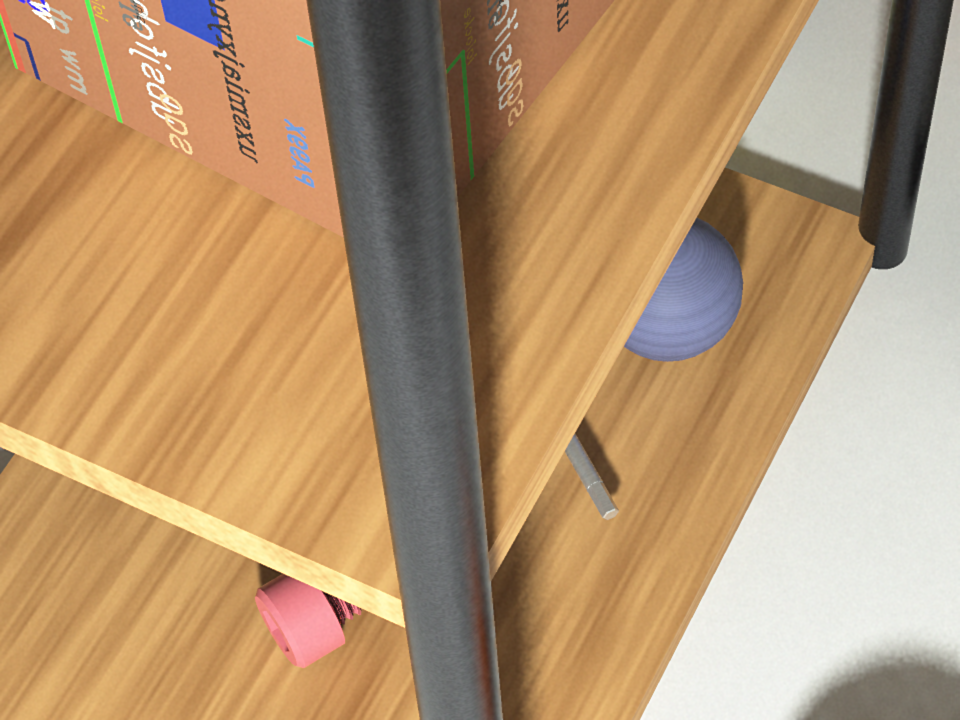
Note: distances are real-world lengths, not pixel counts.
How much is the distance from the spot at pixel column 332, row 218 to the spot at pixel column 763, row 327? Approximately 10.2in.
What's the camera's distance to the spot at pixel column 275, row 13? Approximately 16.7in.
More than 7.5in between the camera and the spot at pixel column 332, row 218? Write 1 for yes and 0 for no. 1
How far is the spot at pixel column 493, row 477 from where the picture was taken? Approximately 17.5in.
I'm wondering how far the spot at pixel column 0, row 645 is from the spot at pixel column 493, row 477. Approximately 10.2in.
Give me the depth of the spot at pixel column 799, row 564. Approximately 26.6in.
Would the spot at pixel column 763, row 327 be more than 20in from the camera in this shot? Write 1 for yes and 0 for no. 1
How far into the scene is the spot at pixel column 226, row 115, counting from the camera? Approximately 18.3in.
